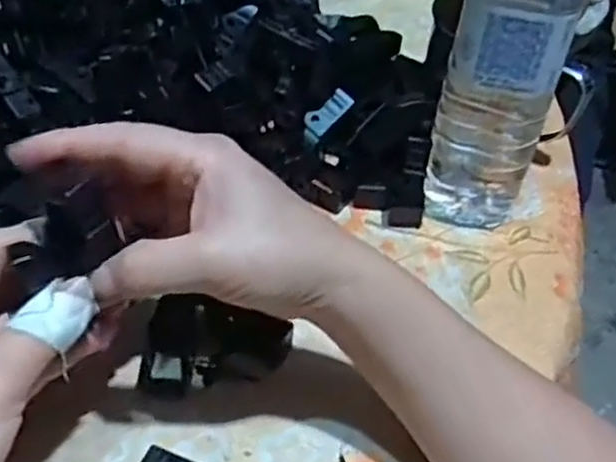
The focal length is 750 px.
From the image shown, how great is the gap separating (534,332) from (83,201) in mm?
258

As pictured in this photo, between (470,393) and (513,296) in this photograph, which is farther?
(513,296)

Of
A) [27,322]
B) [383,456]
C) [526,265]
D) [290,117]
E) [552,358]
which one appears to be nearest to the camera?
[27,322]

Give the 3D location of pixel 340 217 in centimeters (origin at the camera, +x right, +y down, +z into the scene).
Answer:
(2.1, -0.9, 48.1)

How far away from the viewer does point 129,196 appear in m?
0.33

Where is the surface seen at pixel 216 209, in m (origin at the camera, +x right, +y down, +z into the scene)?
(-0.035, -0.008, 0.288)

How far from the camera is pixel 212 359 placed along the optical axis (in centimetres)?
38.9

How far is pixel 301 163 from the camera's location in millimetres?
495

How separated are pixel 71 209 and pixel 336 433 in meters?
0.17

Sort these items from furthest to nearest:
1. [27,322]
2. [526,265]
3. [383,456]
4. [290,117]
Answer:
[290,117], [526,265], [383,456], [27,322]

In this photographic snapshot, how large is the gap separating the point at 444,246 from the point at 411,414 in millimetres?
162

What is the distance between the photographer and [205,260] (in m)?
0.28

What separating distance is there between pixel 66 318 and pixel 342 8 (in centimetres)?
46.2

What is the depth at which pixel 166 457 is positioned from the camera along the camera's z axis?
328 mm

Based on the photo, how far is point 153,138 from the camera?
0.970 feet

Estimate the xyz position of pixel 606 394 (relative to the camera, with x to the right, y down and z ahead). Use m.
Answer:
(0.557, 0.305, 1.365)

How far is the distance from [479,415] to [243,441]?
117 millimetres

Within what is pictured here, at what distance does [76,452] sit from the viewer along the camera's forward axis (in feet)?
1.15

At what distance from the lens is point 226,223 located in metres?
0.28

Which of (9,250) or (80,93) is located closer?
(9,250)

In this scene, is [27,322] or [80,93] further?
[80,93]

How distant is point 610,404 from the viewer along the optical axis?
135.2cm

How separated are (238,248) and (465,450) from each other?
5.19 inches
